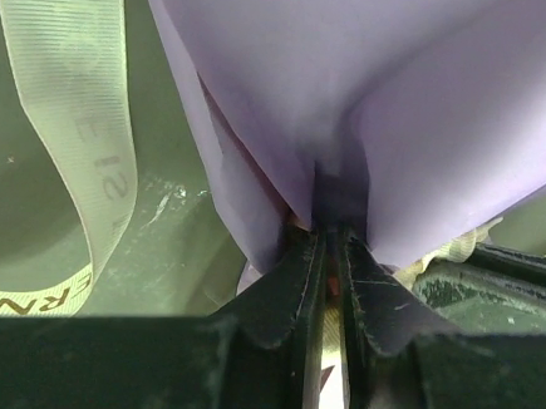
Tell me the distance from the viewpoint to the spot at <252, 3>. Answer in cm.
About 12.6 centimeters from the camera.
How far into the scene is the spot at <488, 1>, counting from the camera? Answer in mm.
Close to 139 millimeters.
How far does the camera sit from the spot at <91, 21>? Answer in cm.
It's roughly 11.7 centimeters from the lens.
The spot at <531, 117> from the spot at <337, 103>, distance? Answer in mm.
I'd say 57 millimeters.
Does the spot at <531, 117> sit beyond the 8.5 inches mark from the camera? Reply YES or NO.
NO
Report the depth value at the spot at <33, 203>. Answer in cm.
Looks like 13.7 centimeters.
